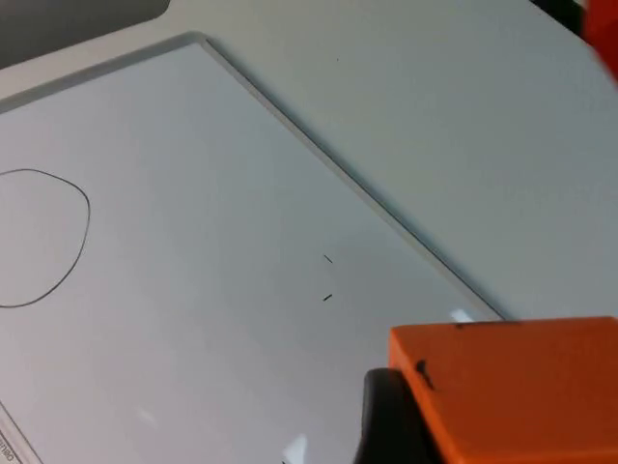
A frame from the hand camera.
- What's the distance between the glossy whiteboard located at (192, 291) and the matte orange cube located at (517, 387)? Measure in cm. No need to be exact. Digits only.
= 43
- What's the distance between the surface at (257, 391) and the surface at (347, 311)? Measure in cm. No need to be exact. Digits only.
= 11
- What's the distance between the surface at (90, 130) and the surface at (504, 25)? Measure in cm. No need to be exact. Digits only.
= 61
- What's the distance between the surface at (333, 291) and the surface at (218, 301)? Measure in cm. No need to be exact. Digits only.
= 10
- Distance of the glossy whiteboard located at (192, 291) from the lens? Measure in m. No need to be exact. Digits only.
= 0.51
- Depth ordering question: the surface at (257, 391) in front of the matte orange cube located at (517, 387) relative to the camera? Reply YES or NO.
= NO
